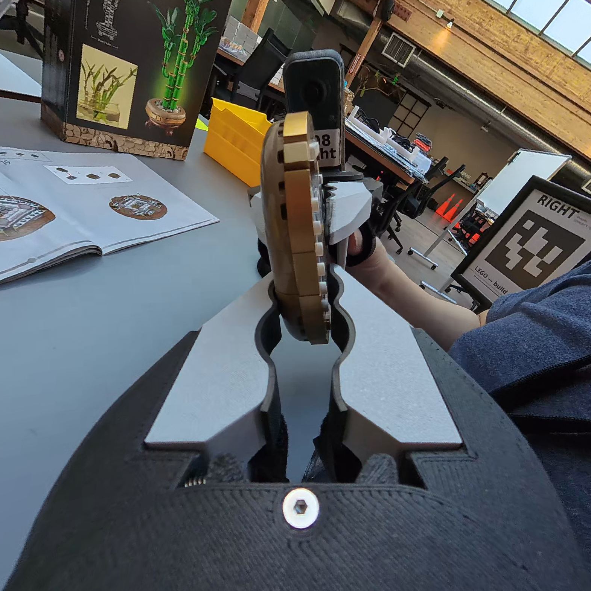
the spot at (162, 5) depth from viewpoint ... 15 in
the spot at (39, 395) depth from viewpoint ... 8 in
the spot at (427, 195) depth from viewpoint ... 129 in
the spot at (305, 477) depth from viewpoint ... 9 in
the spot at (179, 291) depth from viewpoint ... 13 in
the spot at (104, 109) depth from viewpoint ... 17 in
